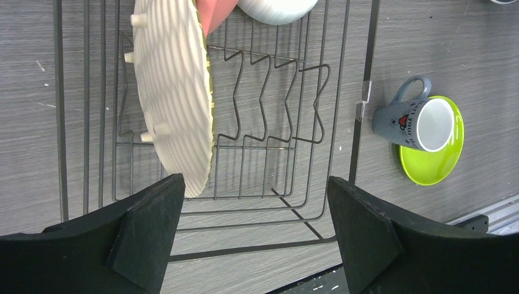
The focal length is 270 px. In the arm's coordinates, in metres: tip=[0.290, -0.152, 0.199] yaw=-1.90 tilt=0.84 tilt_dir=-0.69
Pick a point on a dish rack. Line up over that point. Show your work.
Dish rack: at (267, 144)
Where the gripper would land: (200, 148)
Offset right in the picture: about 0.083 m
Offset up in the picture: about 0.004 m
Picture right, in the arm's axes = (cos(yaw), sin(yaw)) = (cos(-1.90), sin(-1.90)) = (-0.323, -0.946)
Picture up, in the arm's axes = (-sin(yaw), cos(yaw)) = (0.946, -0.323)
Move = offset right * picture right + offset up * picture up = 0.083 * (-0.323, -0.946) + 0.004 * (0.946, -0.323) = (-0.023, -0.080) m
Target = tip + move = (0.290, -0.152) + (-0.023, -0.080) = (0.267, -0.232) m
Length of the move = sqrt((-0.023)^2 + (-0.080)^2) = 0.083 m
Lined up already (within 0.02 m)? 0.083 >= 0.02, so no
